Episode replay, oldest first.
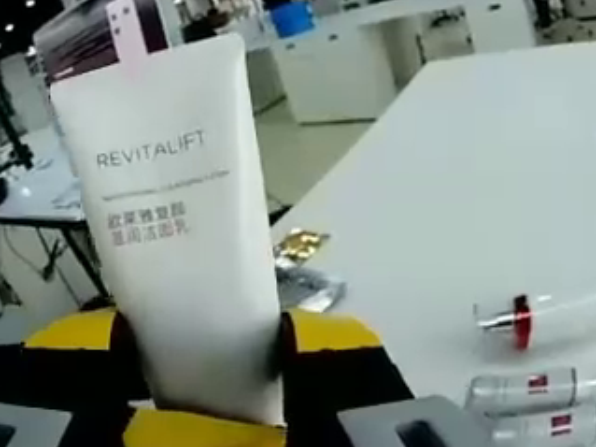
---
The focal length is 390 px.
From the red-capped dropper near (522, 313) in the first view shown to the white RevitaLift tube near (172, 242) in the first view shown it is 0.290 meters.
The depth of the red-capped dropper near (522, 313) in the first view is 0.277 meters.
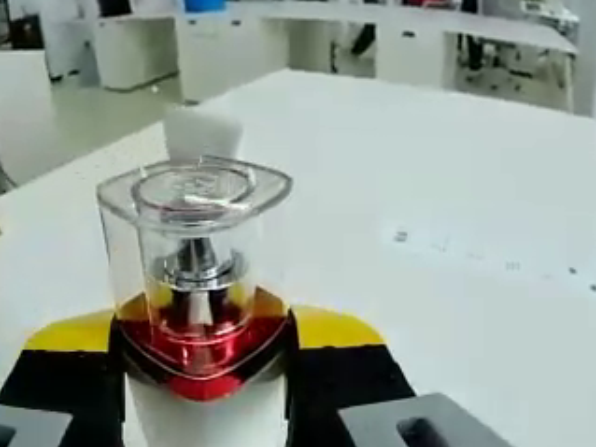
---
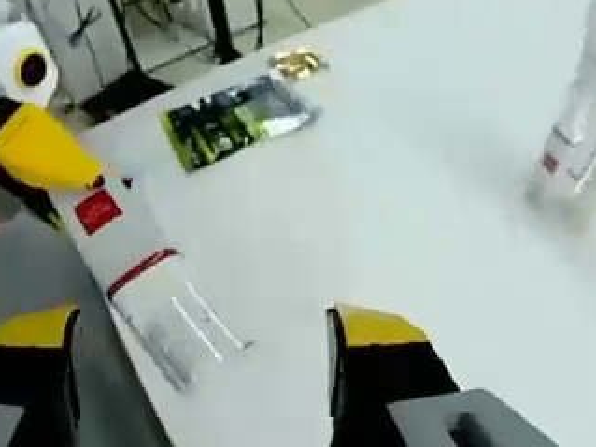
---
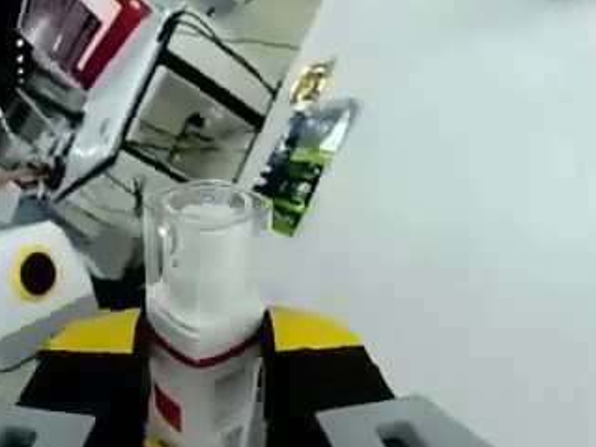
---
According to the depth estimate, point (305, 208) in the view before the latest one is 0.344 meters from the camera.
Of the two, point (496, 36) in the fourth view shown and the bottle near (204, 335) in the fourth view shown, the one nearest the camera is the bottle near (204, 335) in the fourth view shown.
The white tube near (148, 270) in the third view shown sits 0.114 meters from the camera.
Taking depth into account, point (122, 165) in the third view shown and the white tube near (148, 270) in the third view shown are 0.313 meters apart.
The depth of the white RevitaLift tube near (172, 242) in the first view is 0.097 meters.
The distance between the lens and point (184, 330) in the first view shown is 0.102 meters.
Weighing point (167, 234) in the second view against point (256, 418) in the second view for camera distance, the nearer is point (167, 234) in the second view.
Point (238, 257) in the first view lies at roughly 0.103 meters from the camera.
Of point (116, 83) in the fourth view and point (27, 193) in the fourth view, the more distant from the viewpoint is point (27, 193) in the fourth view.
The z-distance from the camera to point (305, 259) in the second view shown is 0.382 meters.
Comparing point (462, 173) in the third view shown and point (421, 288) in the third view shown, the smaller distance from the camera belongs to point (421, 288) in the third view shown.
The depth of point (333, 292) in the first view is 0.425 meters.
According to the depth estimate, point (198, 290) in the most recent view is 0.094 meters from the camera.
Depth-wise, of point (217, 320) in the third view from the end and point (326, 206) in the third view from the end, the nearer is point (217, 320) in the third view from the end.
